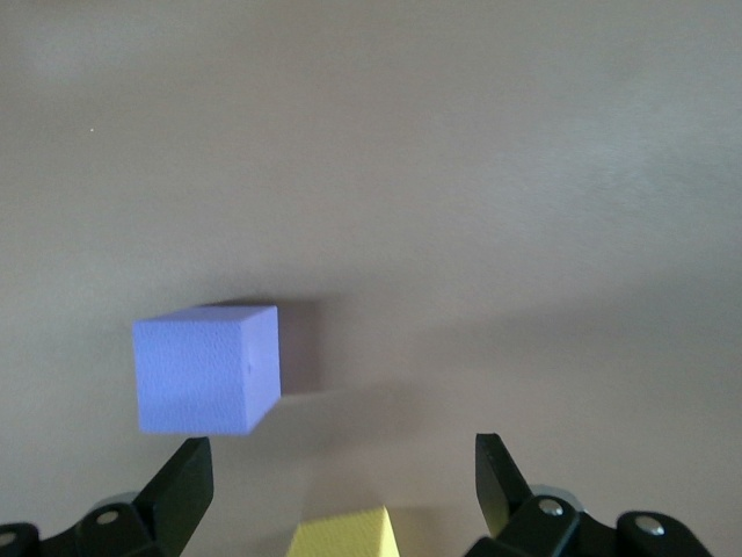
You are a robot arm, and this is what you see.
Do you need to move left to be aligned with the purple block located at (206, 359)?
Yep
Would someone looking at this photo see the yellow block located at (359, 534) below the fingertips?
Yep
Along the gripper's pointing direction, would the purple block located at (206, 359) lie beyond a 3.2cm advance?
Yep
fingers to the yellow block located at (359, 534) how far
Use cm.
14.3cm
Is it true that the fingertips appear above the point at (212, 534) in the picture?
Yep
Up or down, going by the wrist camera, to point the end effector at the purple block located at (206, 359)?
Up
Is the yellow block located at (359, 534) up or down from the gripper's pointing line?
Down
